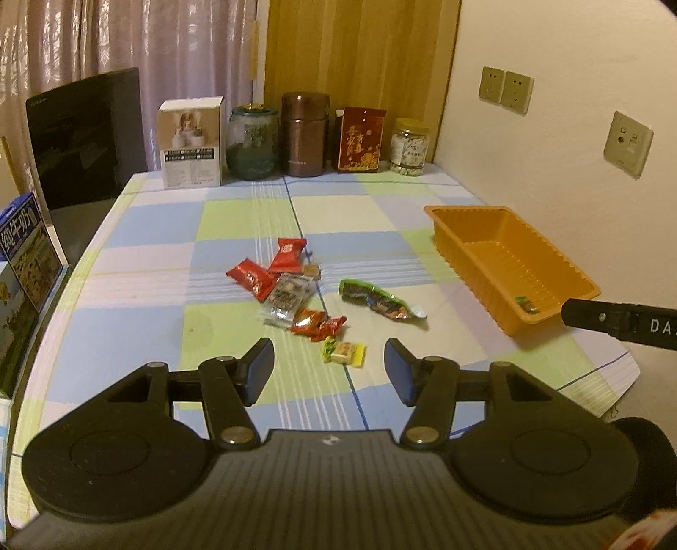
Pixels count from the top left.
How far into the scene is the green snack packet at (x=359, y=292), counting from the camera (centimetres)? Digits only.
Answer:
38.3
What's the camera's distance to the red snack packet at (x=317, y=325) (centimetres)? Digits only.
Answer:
35.3
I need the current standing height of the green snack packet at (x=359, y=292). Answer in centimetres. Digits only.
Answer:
3.4
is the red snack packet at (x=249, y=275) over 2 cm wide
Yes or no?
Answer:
yes
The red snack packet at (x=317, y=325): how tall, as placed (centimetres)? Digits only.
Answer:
1.6
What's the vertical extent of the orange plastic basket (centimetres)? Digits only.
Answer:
6.6
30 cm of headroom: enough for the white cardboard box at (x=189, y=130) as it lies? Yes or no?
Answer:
yes
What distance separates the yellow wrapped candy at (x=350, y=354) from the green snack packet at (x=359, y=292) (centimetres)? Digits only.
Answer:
8.4
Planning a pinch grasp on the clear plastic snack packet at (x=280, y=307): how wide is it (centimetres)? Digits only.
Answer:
4.0
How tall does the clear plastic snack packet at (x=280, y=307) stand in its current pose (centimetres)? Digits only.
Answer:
1.7
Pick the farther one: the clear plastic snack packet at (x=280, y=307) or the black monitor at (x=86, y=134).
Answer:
black monitor
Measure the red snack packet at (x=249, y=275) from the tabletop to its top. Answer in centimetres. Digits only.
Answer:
2.7
